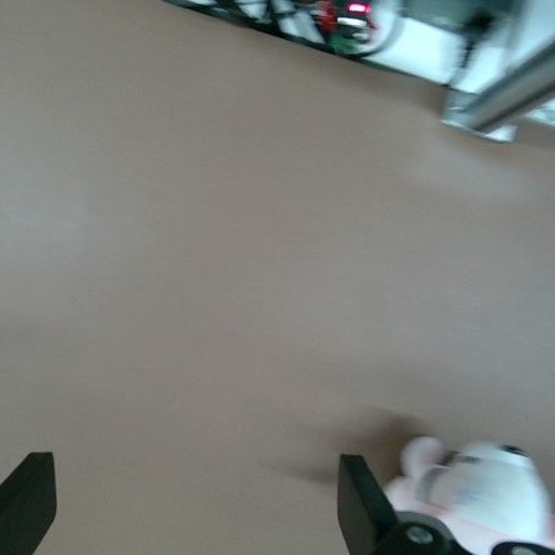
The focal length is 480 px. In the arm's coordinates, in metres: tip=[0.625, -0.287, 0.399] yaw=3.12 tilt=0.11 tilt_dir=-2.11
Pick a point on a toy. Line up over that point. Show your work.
Toy: at (488, 494)
Spot straight below the gripper: (200, 357)
Gap right in the picture ~ 0.257 m
Gap up in the picture ~ -0.114 m
Picture right, in the arm's axes = (cos(yaw), sin(yaw)) = (cos(3.12), sin(3.12)) = (-1.000, 0.022)
Picture up, in the arm's axes = (-sin(yaw), cos(yaw)) = (-0.022, -1.000)
Move = gap right * picture right + gap up * picture up = 0.257 * (-1.000, 0.022) + (-0.114) * (-0.022, -1.000) = (-0.254, 0.120) m
Goal = tip + move = (0.625, -0.287) + (-0.254, 0.120) = (0.371, -0.167) m
Length of the move = sqrt((-0.254)**2 + 0.120**2) = 0.281 m
Lined up to begin with (within 0.02 m)? 0.281 >= 0.02, so no
